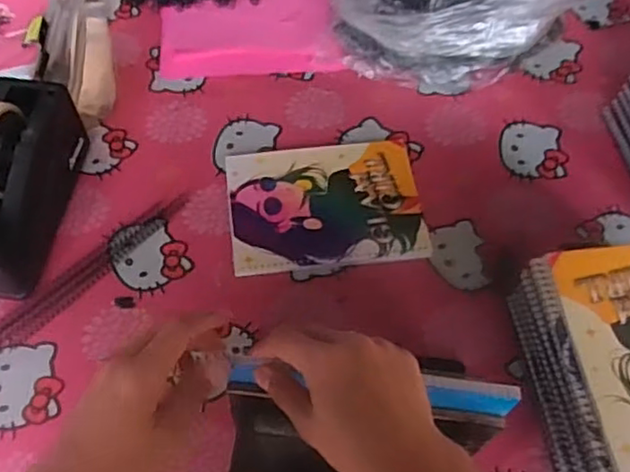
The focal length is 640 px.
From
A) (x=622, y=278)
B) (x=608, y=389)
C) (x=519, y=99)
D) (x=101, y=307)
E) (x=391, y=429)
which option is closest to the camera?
(x=391, y=429)

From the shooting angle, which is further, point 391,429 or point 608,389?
point 608,389

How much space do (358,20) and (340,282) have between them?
0.332 m

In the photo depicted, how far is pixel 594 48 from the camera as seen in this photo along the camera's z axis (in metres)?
0.821

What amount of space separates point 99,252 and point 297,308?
20.9 cm

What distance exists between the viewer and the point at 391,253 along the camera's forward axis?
65.0 centimetres

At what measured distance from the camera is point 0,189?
0.588 meters

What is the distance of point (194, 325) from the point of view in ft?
1.345

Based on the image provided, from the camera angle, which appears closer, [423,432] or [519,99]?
[423,432]

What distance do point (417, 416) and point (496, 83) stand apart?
1.762 feet

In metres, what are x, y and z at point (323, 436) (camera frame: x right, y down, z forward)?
(0.005, 0.119, 0.375)

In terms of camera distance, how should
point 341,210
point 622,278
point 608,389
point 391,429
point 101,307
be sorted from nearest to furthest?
point 391,429, point 608,389, point 622,278, point 101,307, point 341,210

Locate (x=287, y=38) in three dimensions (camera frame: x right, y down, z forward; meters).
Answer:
(-0.035, -0.247, 0.808)

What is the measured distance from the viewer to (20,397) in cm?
56.4

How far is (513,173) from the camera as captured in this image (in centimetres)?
71.6

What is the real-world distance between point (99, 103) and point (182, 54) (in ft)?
0.391

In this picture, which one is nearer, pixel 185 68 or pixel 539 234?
pixel 539 234

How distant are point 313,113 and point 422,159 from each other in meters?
0.139

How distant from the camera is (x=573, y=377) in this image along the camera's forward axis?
1.600 ft

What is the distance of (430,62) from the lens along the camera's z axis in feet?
2.467

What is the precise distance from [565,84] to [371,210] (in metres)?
0.316

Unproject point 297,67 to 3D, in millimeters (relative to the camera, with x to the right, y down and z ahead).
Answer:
(-21, -205, 788)

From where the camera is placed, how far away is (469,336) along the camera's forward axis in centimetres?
61.3
